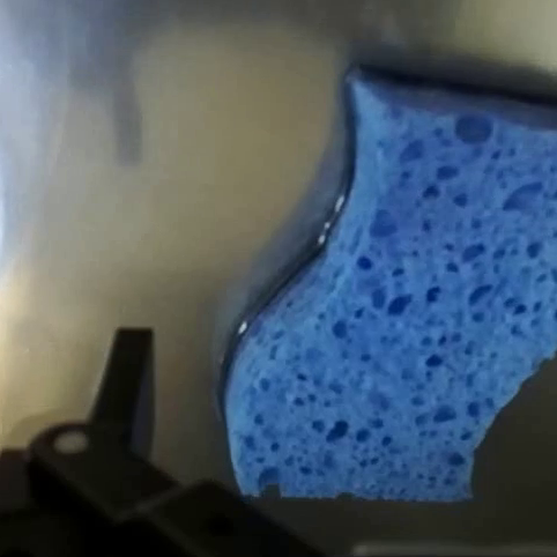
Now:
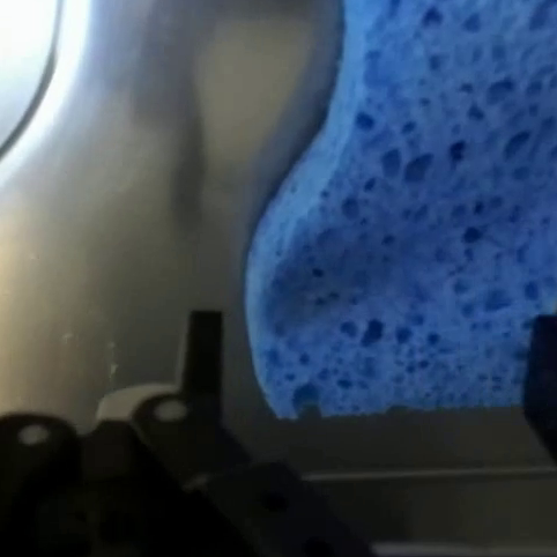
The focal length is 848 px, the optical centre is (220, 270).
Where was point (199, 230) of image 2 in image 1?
hidden
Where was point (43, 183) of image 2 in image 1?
out of view
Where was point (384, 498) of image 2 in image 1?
out of view
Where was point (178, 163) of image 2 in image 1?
[92, 335]
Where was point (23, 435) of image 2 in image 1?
on the gripper
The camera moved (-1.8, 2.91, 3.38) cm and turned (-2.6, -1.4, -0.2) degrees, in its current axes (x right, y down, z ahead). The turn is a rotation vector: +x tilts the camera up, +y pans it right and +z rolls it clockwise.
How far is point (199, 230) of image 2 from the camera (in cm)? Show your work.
Same point in image 1: hidden, so can't triangulate
Depth ≈ 19.0 cm
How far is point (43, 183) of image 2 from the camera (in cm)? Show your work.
Same point in image 1: out of view, so can't triangulate
Depth ≈ 17.8 cm
